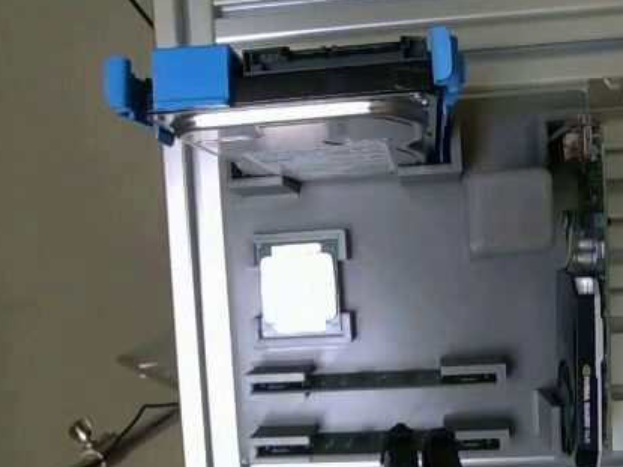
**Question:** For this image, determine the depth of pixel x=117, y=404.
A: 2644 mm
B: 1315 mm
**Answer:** B

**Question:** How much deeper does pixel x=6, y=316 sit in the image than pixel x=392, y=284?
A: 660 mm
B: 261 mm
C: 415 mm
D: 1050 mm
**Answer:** D

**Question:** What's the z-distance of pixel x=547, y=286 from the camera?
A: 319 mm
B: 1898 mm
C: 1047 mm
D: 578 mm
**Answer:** A

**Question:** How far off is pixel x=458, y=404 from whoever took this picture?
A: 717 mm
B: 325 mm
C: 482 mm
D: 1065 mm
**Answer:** B

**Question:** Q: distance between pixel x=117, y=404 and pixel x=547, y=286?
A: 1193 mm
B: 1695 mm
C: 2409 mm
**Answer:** A

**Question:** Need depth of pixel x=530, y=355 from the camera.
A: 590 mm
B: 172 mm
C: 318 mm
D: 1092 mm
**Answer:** C

